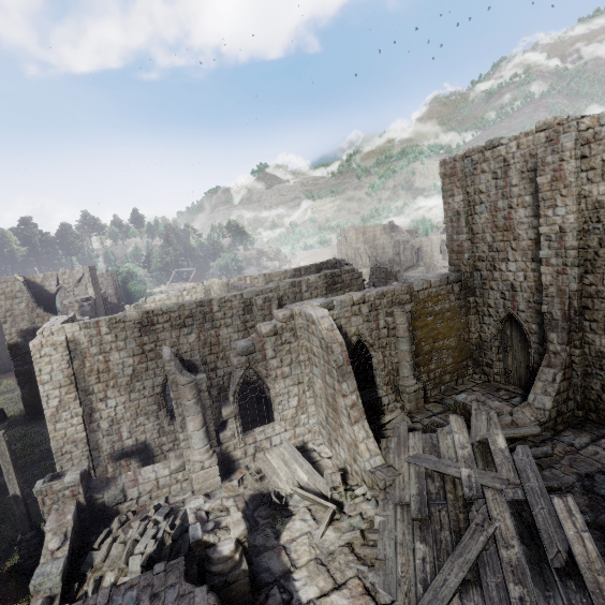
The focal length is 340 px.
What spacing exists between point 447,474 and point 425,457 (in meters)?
0.86

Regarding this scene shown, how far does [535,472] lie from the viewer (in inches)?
385

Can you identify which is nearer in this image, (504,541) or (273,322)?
(504,541)

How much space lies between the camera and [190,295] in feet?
84.8

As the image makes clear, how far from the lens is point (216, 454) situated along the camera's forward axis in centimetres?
1343

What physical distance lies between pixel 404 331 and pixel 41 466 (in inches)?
791

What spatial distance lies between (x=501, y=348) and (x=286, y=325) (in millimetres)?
11501

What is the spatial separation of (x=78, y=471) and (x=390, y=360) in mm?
13437

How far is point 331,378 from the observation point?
1293 centimetres

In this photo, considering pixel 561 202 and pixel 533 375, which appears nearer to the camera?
pixel 561 202

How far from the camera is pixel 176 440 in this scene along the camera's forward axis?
16.8 metres

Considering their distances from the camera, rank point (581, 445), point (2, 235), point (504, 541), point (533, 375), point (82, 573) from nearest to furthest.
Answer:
1. point (504, 541)
2. point (82, 573)
3. point (581, 445)
4. point (533, 375)
5. point (2, 235)

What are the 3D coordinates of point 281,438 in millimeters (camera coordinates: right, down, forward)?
(-933, 5864, 15031)

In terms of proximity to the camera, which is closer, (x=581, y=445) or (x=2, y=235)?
(x=581, y=445)

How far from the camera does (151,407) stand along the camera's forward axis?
16173 millimetres

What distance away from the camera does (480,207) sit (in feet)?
56.0

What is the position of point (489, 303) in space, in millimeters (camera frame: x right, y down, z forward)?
(9517, 13, 17848)

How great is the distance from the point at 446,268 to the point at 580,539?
65.5m

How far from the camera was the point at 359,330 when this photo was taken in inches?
634

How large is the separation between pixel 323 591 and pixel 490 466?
5812mm

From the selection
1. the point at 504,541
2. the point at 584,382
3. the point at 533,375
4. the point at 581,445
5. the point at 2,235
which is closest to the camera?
the point at 504,541

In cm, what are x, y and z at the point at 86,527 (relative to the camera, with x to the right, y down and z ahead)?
(-758, 785, 1201)

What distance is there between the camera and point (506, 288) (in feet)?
55.0
